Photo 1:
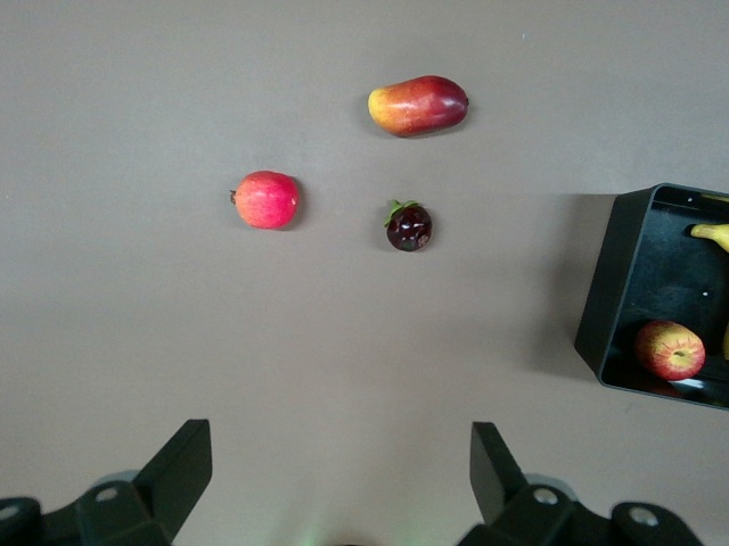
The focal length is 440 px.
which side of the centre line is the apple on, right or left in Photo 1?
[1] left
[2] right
[2] right
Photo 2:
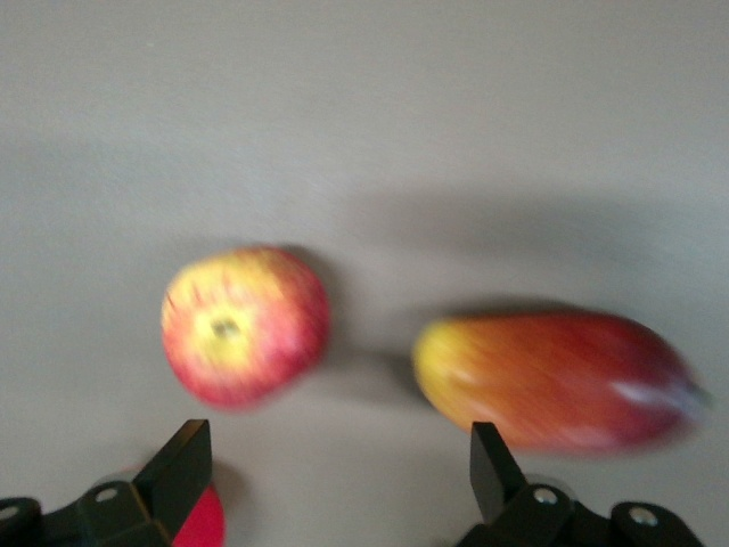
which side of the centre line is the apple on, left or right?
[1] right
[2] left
[2] left
